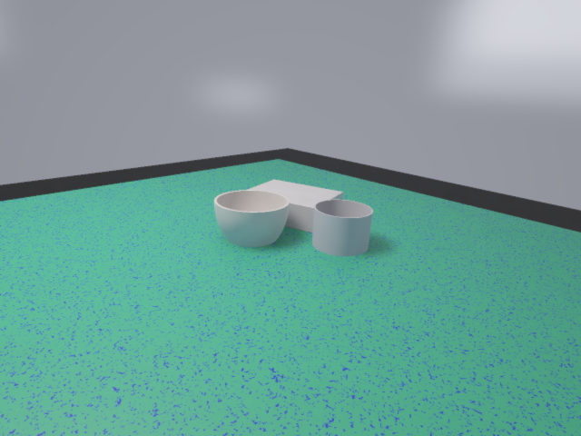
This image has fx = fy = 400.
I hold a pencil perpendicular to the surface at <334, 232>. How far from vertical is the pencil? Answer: 89 degrees
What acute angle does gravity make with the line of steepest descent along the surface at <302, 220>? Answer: 0 degrees
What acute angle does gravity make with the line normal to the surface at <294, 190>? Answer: 0 degrees
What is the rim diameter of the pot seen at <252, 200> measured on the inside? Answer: 11 centimeters
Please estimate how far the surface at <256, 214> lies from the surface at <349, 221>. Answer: 14 centimeters
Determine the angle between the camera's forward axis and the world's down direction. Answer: 70 degrees
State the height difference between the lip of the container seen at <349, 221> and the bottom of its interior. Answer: 6 centimeters
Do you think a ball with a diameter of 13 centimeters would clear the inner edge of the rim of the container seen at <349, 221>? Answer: no
